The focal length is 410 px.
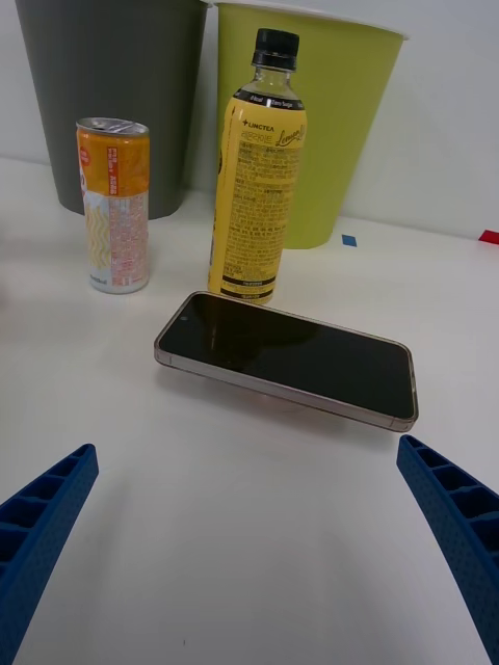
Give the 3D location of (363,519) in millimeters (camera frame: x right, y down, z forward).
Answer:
(62, 100, 217)

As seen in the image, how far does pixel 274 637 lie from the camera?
0.167 metres

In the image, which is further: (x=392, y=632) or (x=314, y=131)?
(x=314, y=131)

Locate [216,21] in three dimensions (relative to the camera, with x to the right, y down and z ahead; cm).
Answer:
(-3.8, -38.2, 49.3)

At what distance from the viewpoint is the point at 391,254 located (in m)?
0.539

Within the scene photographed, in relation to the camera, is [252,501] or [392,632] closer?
[392,632]

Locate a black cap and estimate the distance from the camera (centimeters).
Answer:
(276, 48), 27.1 centimeters

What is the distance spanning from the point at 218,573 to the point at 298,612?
39 millimetres

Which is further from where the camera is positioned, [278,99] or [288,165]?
[288,165]

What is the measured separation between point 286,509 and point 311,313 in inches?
8.12

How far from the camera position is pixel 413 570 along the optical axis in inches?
7.80

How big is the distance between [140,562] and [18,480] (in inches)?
3.07

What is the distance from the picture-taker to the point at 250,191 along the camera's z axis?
0.309 meters

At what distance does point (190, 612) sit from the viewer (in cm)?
17.0

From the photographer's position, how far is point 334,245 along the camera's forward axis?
1.737 ft

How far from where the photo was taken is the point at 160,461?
0.227 metres

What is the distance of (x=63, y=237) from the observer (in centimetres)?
43.5

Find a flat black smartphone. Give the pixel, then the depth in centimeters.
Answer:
(287, 356), 26.0 centimeters

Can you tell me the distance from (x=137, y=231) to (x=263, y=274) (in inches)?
4.37
